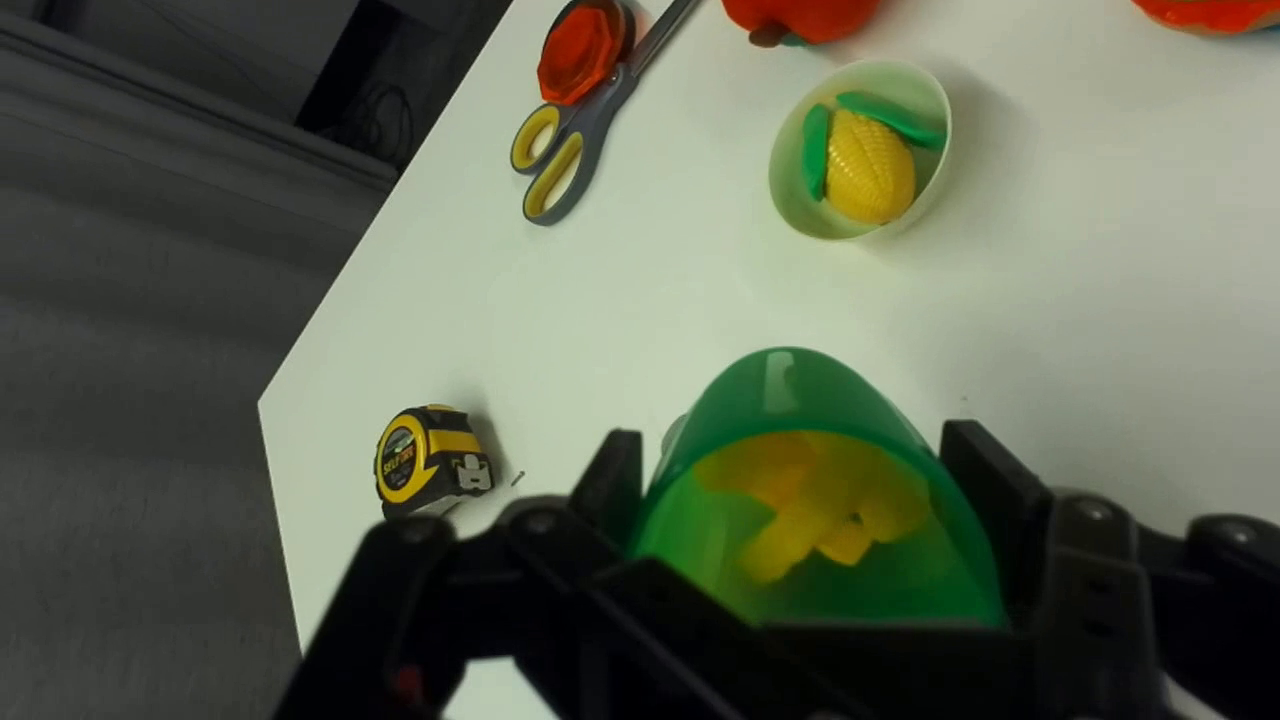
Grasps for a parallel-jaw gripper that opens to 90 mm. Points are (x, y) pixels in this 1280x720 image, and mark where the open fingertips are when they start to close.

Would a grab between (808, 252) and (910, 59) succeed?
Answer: Yes

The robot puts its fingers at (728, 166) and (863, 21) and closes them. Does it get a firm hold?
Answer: No

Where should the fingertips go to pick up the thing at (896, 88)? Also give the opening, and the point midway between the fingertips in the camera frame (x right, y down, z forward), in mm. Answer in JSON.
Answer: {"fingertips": [[788, 237], [941, 70]], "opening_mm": 90, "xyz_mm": [94, -88, 316]}

